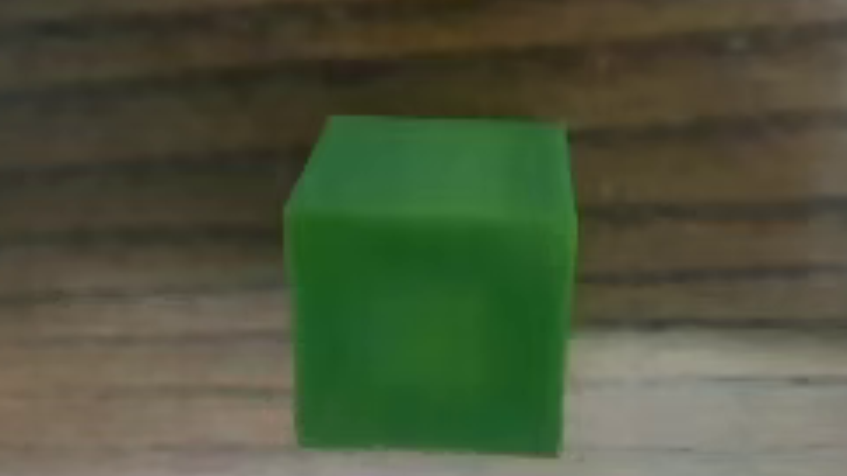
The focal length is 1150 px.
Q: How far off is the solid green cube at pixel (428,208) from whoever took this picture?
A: around 101 mm
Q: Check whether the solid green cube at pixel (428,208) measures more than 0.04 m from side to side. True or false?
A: false
